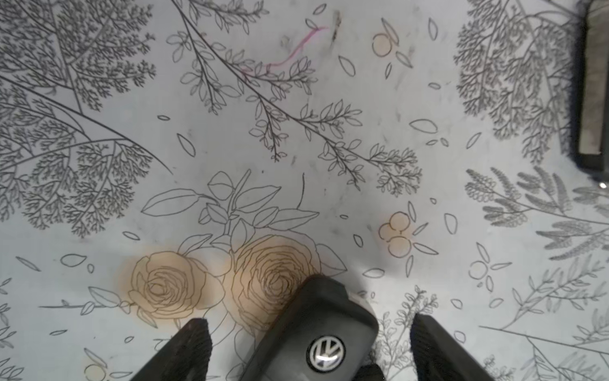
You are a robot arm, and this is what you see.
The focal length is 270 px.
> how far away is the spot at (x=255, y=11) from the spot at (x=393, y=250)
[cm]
about 9.8 centimetres
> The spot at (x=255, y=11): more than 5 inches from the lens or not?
no
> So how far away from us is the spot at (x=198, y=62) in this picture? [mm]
about 91 millimetres
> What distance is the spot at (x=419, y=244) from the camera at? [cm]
about 11.2 centimetres
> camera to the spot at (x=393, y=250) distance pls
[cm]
about 11.2 centimetres
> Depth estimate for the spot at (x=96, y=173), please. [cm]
about 9.6 centimetres
